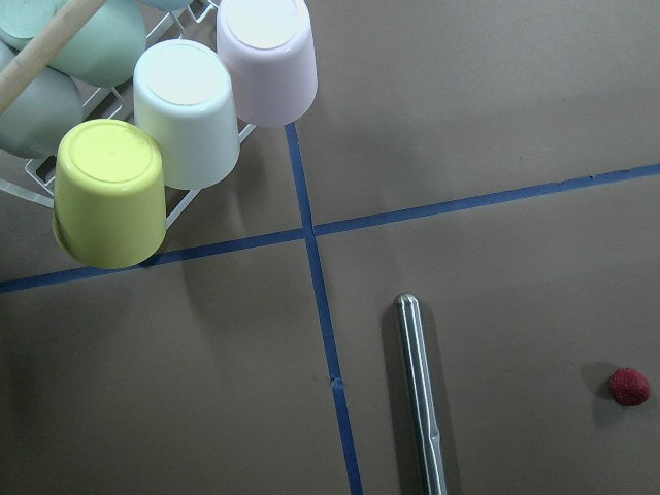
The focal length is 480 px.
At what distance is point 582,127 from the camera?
0.448m

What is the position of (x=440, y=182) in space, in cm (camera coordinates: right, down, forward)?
(10.1, -6.3, 44.0)

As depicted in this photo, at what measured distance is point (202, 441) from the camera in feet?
1.341

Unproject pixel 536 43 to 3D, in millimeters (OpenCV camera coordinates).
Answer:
(197, -198, 458)

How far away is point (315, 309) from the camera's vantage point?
42.4 centimetres

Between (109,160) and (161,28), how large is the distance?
9.08 inches

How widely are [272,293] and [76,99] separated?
21.7 centimetres

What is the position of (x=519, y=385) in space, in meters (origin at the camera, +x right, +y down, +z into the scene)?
(0.164, 0.117, 0.418)

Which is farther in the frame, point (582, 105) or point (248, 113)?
point (582, 105)

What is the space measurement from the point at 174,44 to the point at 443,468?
37.3 cm

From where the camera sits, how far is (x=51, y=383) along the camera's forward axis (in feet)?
1.355

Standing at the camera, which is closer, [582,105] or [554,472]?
[554,472]

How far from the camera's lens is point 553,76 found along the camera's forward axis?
0.454 meters

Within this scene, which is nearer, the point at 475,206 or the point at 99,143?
the point at 99,143

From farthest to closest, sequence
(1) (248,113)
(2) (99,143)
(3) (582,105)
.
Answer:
(3) (582,105), (1) (248,113), (2) (99,143)

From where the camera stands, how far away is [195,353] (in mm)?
418

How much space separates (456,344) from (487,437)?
0.082 m

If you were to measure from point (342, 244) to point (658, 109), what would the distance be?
1.069 feet

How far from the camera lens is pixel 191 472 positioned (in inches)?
15.96

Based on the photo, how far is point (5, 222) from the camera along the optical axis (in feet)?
1.414

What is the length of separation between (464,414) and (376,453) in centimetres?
8.3

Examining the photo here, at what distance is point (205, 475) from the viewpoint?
405mm

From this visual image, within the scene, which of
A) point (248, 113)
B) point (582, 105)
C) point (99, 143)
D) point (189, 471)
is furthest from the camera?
point (582, 105)
